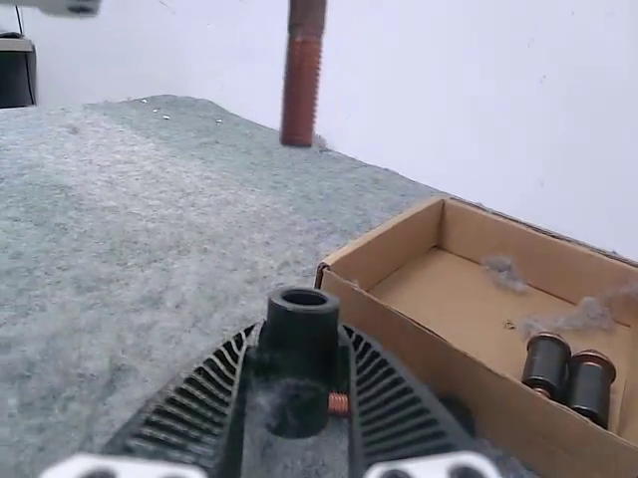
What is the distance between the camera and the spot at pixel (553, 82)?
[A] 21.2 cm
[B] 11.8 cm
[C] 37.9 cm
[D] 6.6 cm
[C] 37.9 cm
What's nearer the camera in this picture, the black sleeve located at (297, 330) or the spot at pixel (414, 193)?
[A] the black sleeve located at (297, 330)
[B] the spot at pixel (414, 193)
[A] the black sleeve located at (297, 330)
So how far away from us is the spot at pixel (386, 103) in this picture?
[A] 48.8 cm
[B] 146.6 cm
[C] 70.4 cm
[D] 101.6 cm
[A] 48.8 cm
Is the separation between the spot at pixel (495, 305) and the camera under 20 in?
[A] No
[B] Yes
[B] Yes
